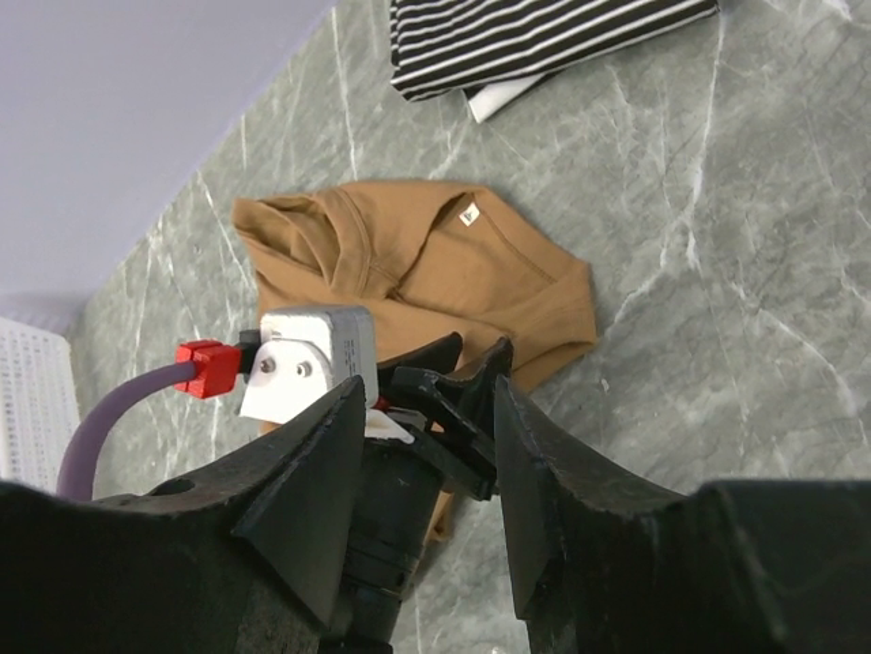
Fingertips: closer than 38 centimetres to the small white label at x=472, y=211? Yes
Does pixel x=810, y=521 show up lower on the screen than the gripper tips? Yes
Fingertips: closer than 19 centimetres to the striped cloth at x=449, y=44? No
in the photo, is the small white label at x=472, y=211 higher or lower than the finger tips Higher
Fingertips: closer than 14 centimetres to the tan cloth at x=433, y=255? No
